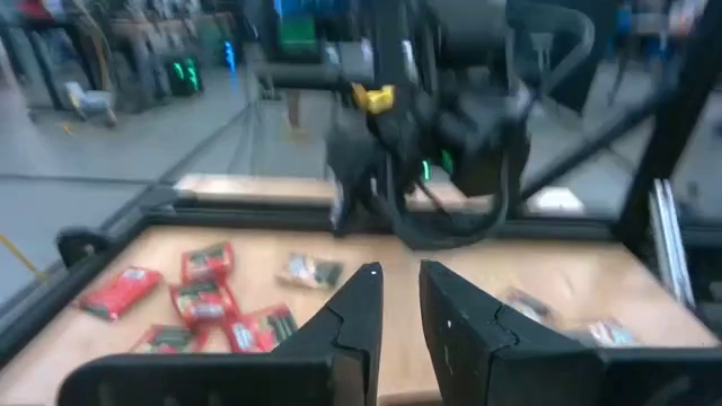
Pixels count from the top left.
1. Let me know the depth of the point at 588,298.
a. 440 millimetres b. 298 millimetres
a.
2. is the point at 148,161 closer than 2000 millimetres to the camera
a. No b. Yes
a.
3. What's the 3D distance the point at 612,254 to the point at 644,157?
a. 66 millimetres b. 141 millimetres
b.
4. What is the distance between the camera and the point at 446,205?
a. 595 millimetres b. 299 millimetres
a.
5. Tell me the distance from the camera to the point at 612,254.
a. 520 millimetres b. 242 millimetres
a.
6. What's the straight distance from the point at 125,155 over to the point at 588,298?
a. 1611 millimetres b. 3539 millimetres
b.
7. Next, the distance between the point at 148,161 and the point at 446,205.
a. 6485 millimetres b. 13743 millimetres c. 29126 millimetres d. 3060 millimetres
d.
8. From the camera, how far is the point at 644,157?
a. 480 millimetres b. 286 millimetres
a.
